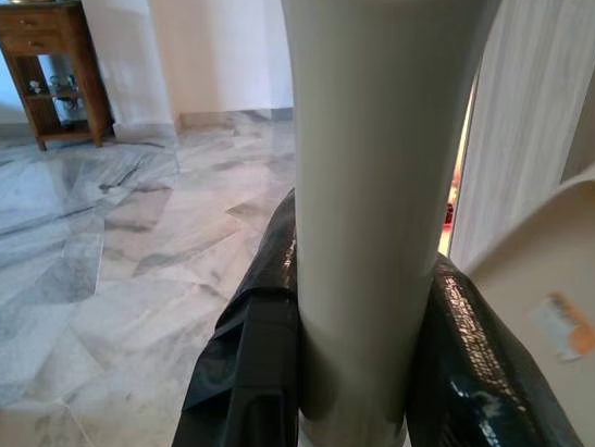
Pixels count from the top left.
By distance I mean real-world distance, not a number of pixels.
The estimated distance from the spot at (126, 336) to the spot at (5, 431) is 312 millimeters.
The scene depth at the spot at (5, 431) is 954 millimeters.
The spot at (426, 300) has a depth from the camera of 64 millimeters.
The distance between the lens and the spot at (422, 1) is 55 millimeters.
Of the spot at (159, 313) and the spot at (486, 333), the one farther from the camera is the spot at (159, 313).
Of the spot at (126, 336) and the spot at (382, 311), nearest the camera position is the spot at (382, 311).
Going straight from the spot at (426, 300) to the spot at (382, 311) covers 7 millimeters.
